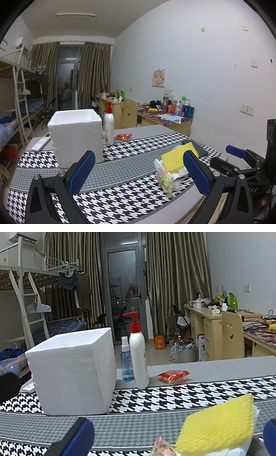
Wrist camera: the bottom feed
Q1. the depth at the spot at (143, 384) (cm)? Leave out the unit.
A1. 53.2

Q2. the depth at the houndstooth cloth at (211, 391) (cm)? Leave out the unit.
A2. 47.0

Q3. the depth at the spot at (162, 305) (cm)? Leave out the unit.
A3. 390.5

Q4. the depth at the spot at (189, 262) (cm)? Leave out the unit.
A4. 369.5

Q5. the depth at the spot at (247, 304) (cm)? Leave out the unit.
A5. 217.1

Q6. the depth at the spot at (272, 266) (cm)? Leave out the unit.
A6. 149.2

